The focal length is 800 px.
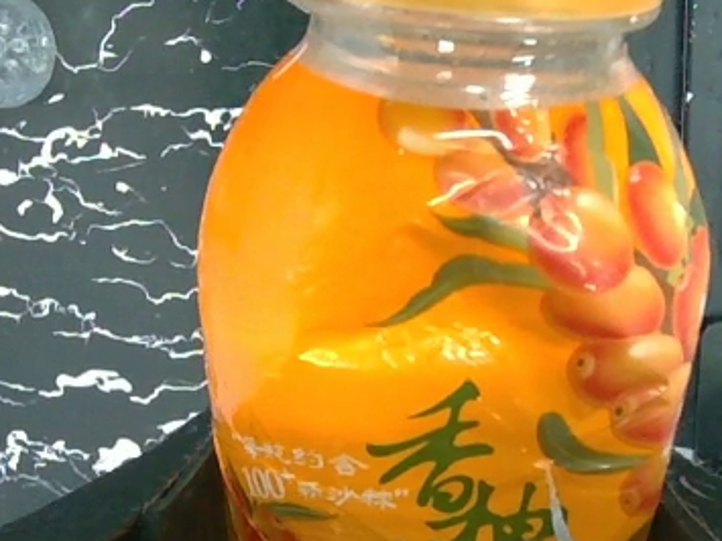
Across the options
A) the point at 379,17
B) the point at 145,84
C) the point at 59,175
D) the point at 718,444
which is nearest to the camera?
the point at 379,17

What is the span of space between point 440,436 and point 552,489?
1.5 centimetres

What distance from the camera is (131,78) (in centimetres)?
44.1

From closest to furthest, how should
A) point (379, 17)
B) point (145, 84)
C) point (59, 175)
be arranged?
point (379, 17), point (145, 84), point (59, 175)

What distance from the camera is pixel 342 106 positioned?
3.12 inches

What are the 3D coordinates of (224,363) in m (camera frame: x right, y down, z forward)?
(-0.016, 0.011, 0.094)

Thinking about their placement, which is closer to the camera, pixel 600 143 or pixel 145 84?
pixel 600 143

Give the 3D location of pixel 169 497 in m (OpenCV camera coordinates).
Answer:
(-0.022, 0.027, 0.094)

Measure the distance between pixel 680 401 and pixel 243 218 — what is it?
0.053 meters

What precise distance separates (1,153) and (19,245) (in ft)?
0.177

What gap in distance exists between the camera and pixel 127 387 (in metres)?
0.497

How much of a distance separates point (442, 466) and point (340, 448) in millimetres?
11

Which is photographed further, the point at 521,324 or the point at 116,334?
the point at 116,334

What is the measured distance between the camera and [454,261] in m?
0.076

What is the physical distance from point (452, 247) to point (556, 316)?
13 mm

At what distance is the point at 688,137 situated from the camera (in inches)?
14.00

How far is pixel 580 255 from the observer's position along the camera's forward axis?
0.075 metres

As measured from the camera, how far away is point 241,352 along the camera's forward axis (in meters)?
0.090

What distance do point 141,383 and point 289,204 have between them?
1.428ft

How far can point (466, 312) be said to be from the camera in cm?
7.8

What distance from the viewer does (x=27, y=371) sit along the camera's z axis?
1.697 feet

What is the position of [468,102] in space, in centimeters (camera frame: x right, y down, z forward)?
(1.0, -1.6, 7.4)
